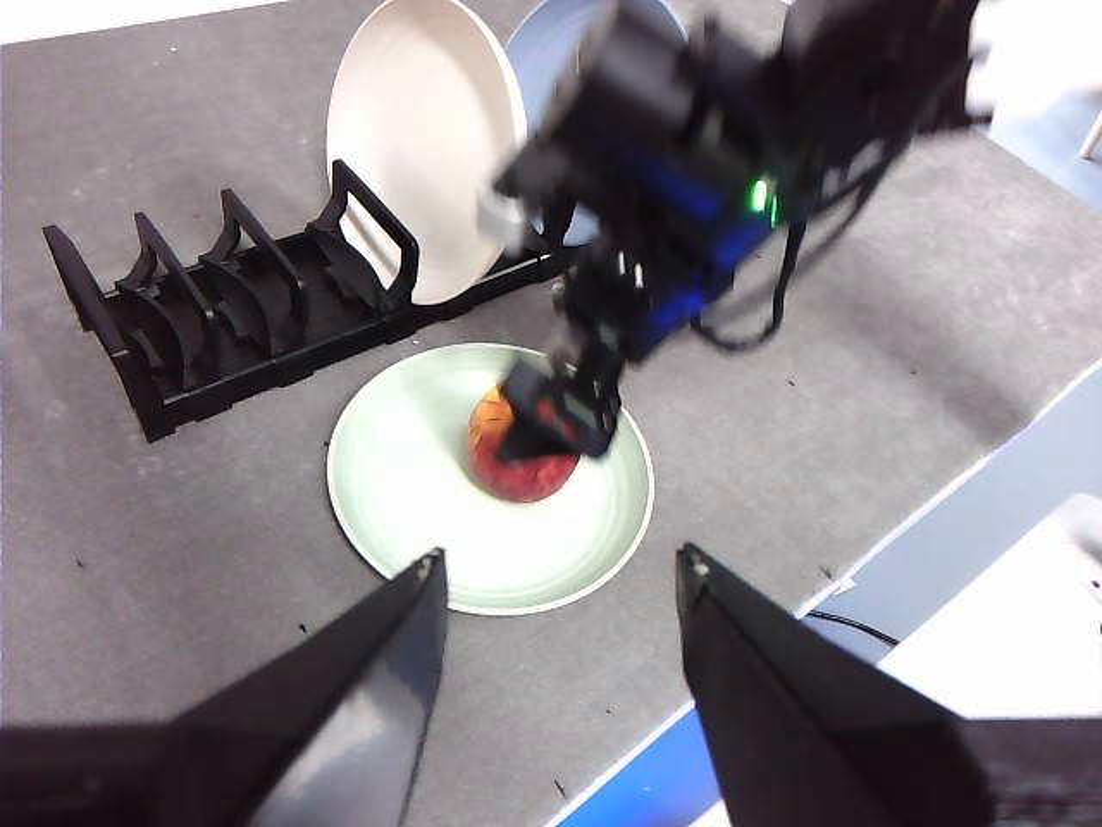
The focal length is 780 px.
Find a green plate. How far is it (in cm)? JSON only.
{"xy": [522, 559], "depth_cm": 47.3}
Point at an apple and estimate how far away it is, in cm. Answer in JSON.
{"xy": [522, 481], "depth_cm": 46.7}
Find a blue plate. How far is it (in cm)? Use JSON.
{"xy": [541, 47], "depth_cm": 63.0}
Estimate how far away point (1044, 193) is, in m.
0.845
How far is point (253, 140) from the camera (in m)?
0.680
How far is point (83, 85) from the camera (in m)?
0.686
